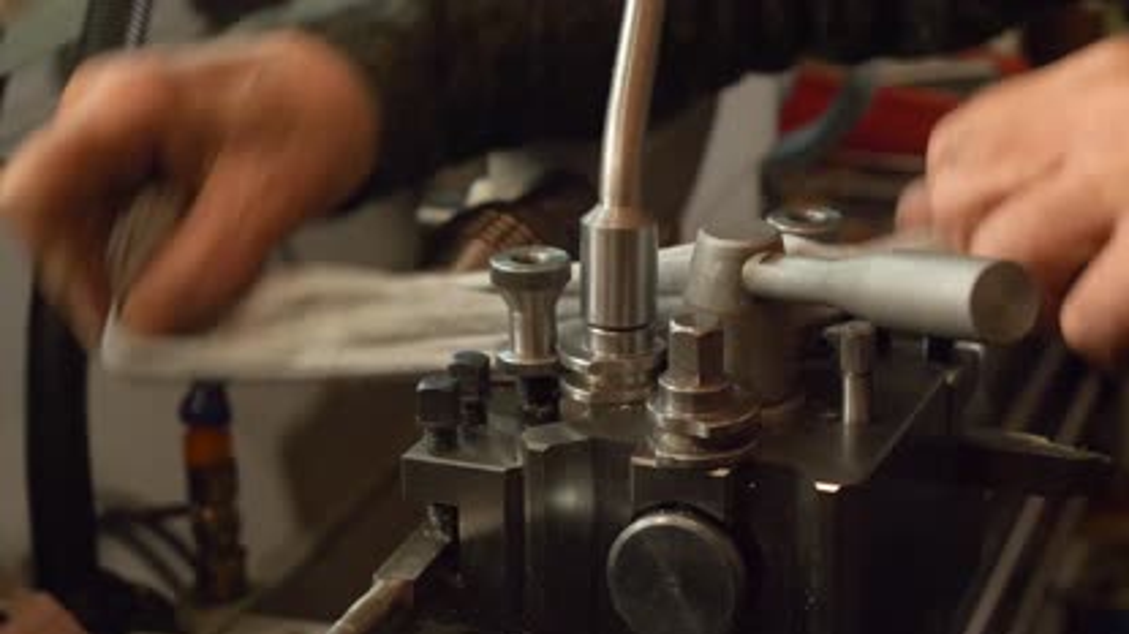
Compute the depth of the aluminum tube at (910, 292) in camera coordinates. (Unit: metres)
0.771
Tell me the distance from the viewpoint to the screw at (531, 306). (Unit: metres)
0.835
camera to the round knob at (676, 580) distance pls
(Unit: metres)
0.783
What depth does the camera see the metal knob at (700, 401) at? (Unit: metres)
0.781
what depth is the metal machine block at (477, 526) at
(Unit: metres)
0.813
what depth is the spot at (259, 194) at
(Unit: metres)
0.884
